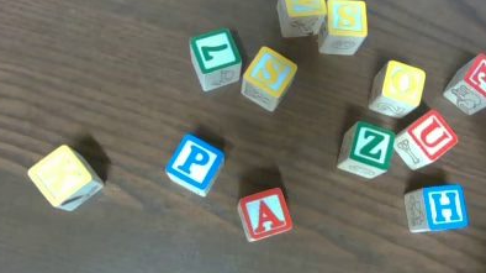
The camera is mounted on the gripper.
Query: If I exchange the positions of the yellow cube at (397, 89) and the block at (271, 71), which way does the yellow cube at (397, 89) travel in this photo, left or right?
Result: Left.
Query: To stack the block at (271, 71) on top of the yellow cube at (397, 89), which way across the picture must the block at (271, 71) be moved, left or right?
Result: Right.
